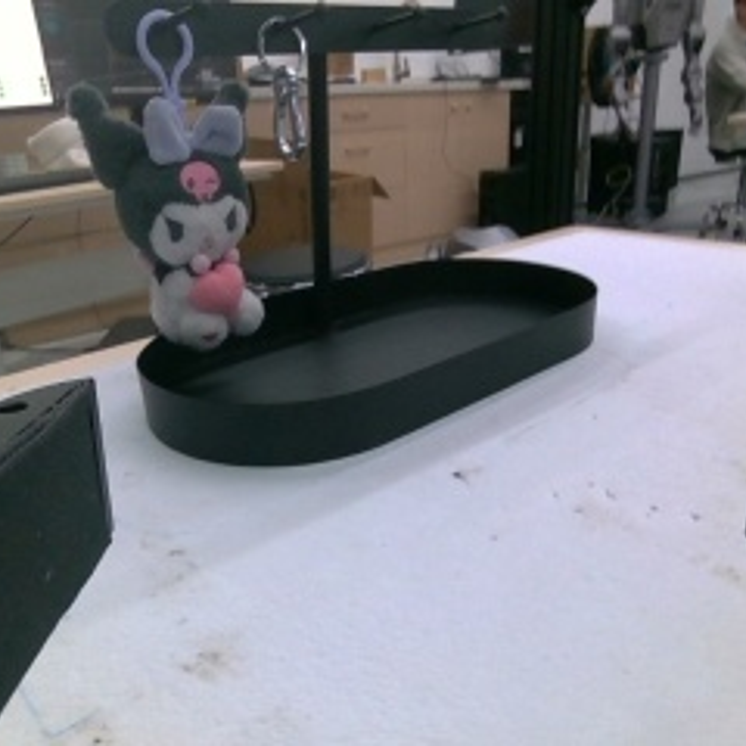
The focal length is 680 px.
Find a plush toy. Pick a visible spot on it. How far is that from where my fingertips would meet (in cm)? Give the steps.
Where the fingertips would meet: pixel (418, 417), depth ≈ 11.4 cm
Plush toy: pixel (166, 163), depth ≈ 31.4 cm
Forward = object depth − fingertip depth = 31.4 − 11.4 = 20.0 cm
Right of the fingertips ≈ -10.0 cm
Down from the fingertips ≈ -10.5 cm
Straight-line distance = √(forward² + right² + down²) = √(20.0² + (-10.0)² + (-10.5)²) = 24.7 cm
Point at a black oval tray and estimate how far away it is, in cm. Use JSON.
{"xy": [377, 349], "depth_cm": 41.7}
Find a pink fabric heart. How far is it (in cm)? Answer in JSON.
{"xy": [216, 293], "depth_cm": 33.8}
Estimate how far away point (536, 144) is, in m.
1.743
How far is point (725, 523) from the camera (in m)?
0.238
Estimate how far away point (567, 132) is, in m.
1.687
